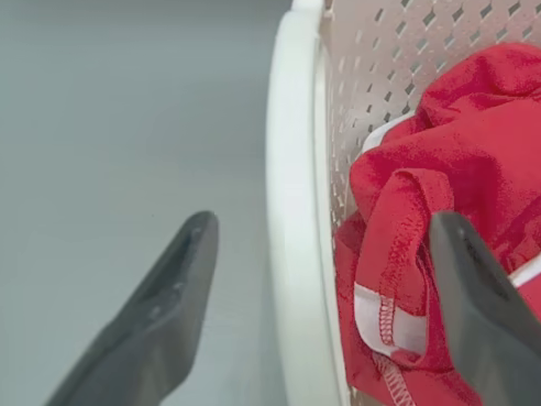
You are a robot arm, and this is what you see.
Of point x=475, y=19 and point x=239, y=201, the one in front from the camera's view is point x=475, y=19.
The z-distance from the camera to point x=319, y=382 is 10.1cm.
Point x=235, y=132 is at a depth of 29.3cm.
Between point x=407, y=33 and point x=206, y=1, the one more in the foreground is point x=407, y=33.
Point x=239, y=201 and point x=206, y=1 are 12.5cm apart.
The actual distance between point x=475, y=19 and point x=235, y=132 is close to 13.4cm.
Point x=148, y=218 is at a depth of 28.0cm.
